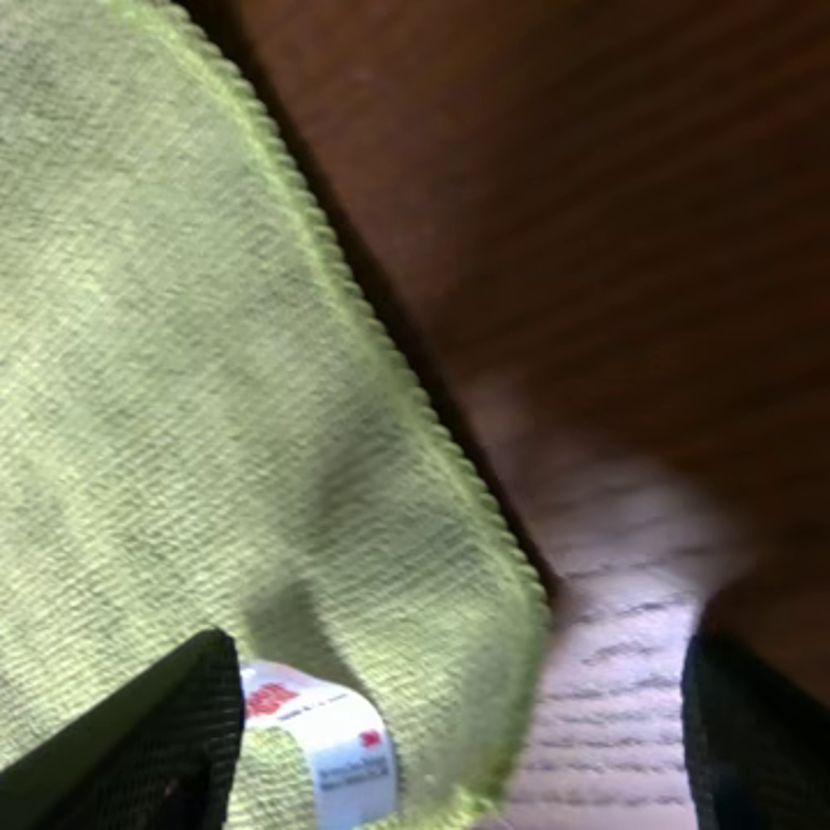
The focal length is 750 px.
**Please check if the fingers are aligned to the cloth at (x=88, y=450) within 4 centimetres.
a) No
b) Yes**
a

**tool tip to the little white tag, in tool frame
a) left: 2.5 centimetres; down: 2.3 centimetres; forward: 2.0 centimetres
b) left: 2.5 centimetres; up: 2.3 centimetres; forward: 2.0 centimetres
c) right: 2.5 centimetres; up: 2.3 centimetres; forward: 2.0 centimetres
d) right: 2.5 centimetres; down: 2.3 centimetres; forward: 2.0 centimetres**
a

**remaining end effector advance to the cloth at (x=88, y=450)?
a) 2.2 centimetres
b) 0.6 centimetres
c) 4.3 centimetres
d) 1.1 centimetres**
c

